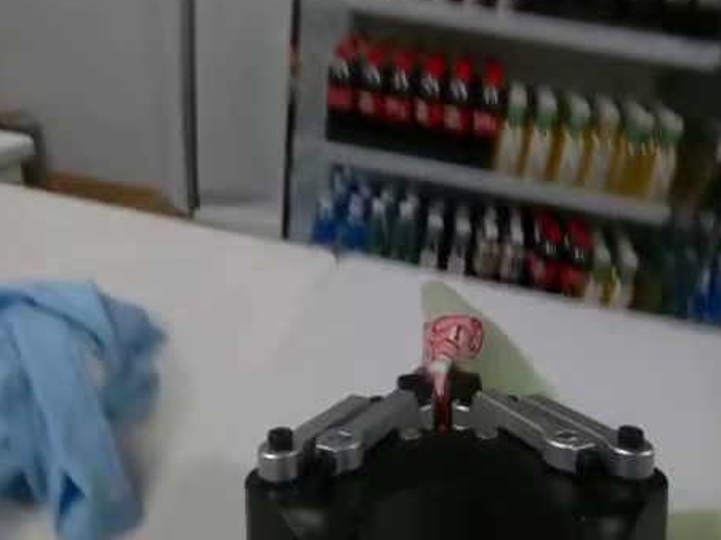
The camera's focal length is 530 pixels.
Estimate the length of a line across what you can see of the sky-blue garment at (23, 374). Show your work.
Real size ≈ 14.5 cm
Endpoints: (11, 498), (32, 284)
Size in pixels = √((32 - 11)² + (498 - 284)²) = 215 px
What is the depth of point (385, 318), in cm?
54.1
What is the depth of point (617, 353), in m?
0.544
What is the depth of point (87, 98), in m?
2.081
